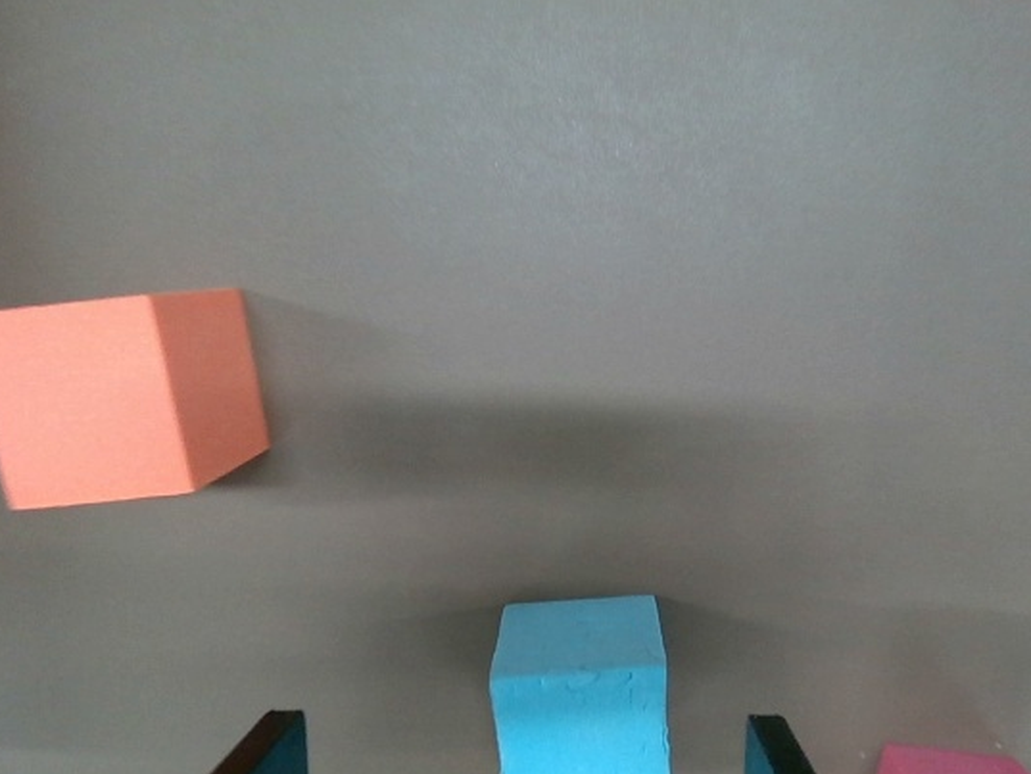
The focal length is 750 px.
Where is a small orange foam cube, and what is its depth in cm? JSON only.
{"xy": [112, 398], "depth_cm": 22.3}
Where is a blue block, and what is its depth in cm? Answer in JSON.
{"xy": [580, 671], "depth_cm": 24.8}
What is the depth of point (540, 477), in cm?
29.1
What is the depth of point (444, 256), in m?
0.27
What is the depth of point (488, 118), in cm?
26.0
